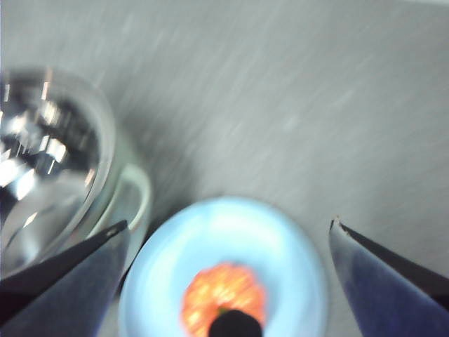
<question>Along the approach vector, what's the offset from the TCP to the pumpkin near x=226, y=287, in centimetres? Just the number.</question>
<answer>11.1</answer>
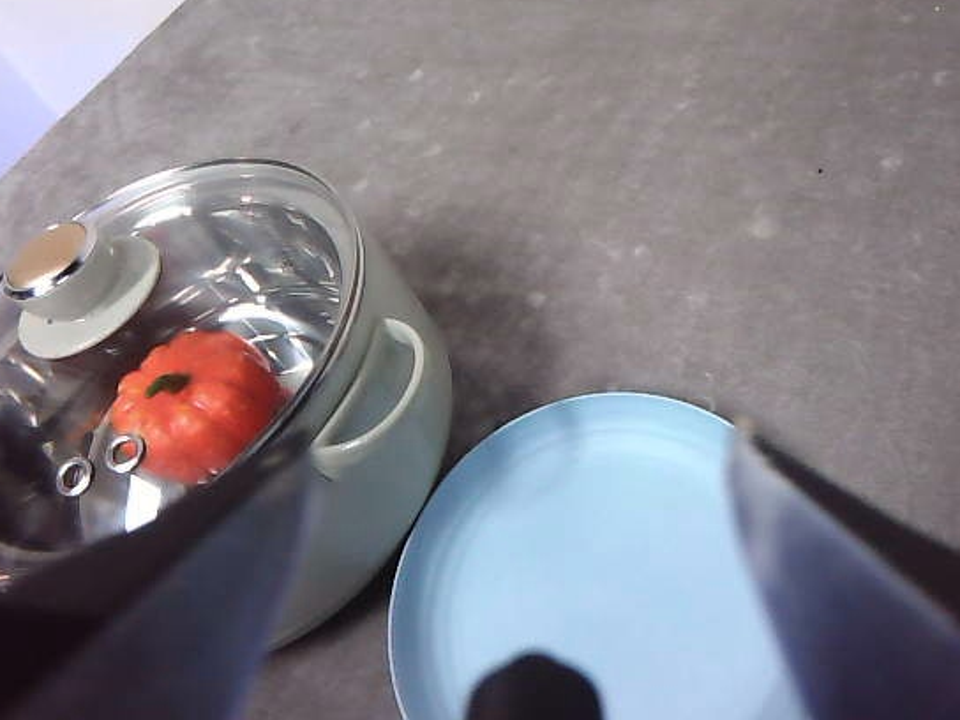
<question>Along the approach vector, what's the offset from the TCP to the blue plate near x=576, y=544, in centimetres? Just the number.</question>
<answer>20.7</answer>
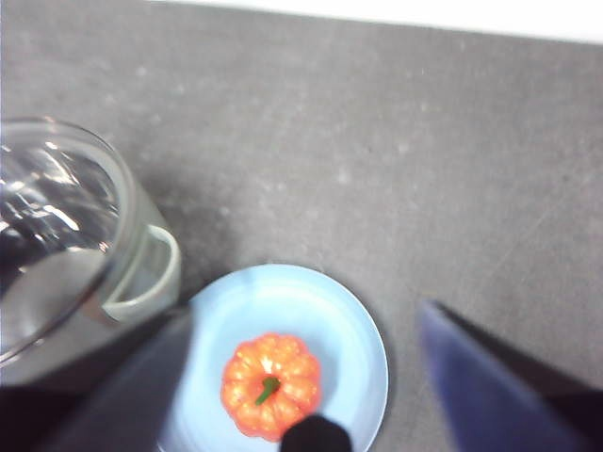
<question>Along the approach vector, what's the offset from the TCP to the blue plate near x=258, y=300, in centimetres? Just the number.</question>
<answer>24.3</answer>
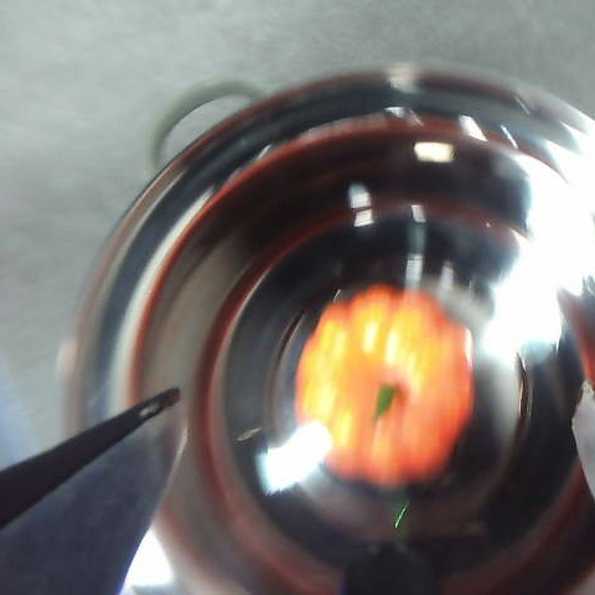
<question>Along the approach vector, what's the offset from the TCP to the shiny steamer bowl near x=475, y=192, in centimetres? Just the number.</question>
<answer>14.4</answer>
